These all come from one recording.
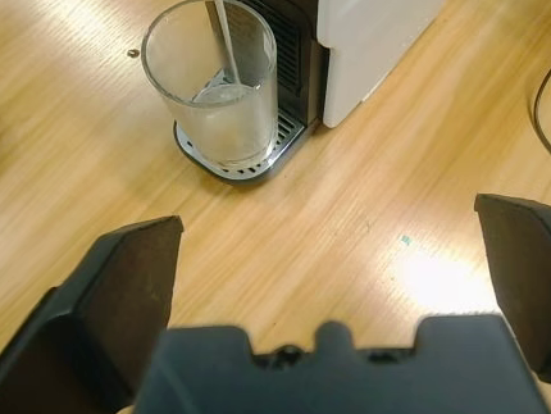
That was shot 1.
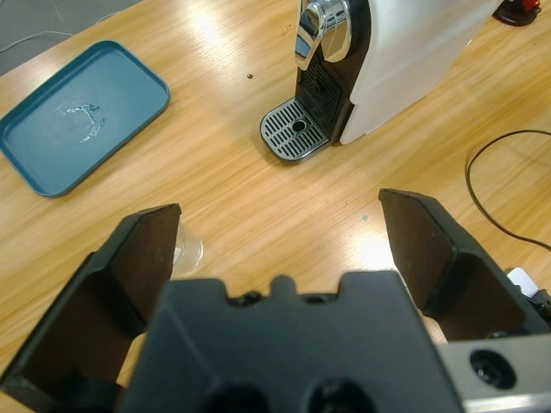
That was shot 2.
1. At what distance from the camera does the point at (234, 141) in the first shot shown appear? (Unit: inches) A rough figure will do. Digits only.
10
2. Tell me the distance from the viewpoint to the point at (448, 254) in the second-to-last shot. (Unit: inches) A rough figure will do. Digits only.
11
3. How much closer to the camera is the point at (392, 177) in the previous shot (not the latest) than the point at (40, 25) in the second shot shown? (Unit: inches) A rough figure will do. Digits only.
39
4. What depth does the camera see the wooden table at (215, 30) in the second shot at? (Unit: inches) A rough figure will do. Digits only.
17
